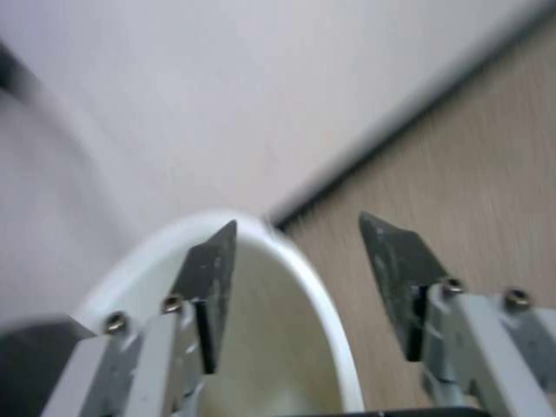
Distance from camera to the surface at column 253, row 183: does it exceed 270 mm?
Yes.

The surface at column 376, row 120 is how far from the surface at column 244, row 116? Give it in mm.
Around 251 mm.

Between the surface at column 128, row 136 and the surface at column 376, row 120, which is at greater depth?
The surface at column 376, row 120.

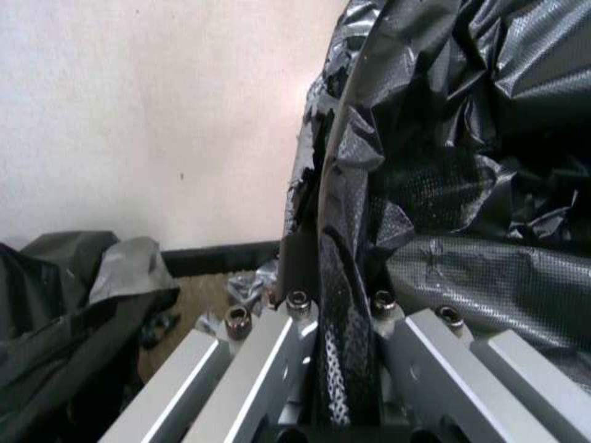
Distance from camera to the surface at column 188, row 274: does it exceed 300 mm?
Yes.

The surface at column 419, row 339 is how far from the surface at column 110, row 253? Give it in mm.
Around 379 mm.

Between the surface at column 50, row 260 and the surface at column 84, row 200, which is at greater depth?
The surface at column 84, row 200.

